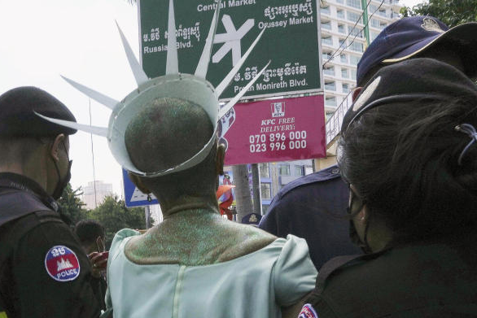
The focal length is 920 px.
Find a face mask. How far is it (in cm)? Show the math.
Location: (353, 228)
Opposite edges: (348, 189), (365, 253)
Apparent span = √((365 − 348)² + (253 − 189)²) = 66 px
True span ≈ 10.9 cm
Depth = focal length × true span ÷ apparent span = 920 × 10.9 ÷ 66 = 151.9 cm
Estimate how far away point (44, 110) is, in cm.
217.2
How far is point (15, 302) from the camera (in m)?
1.951
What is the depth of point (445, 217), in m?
1.393
